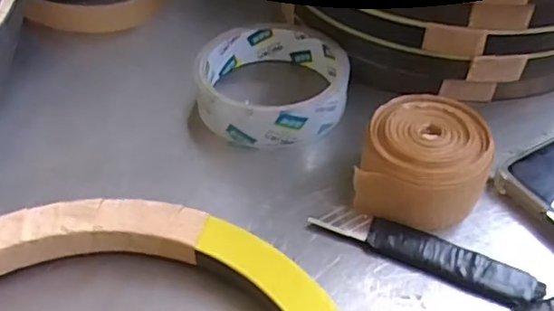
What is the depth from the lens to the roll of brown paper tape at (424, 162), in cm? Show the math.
Opposite edges: (353, 170), (491, 169)
True span across the view ≈ 6.7 cm
Span in the image = √((491 - 353)² + (170 - 169)²) = 138 px
Focal length ≈ 570 px
Distance = focal length · true span / span in the image = 570 · 6.7 / 138 = 27.7 cm
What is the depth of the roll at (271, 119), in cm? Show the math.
Opposite edges: (194, 78), (349, 78)
True span across the view ≈ 9.1 cm
Span in the image = 349 - 194 = 155 px
Distance = focal length · true span / span in the image = 570 · 9.1 / 155 = 33.5 cm
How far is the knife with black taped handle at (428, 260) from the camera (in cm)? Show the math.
Opposite edges: (317, 218), (527, 302)
True span across the view ≈ 10.2 cm
Span in the image = √((527 - 317)² + (302 - 218)²) = 226 px
Distance = focal length · true span / span in the image = 570 · 10.2 / 226 = 25.7 cm
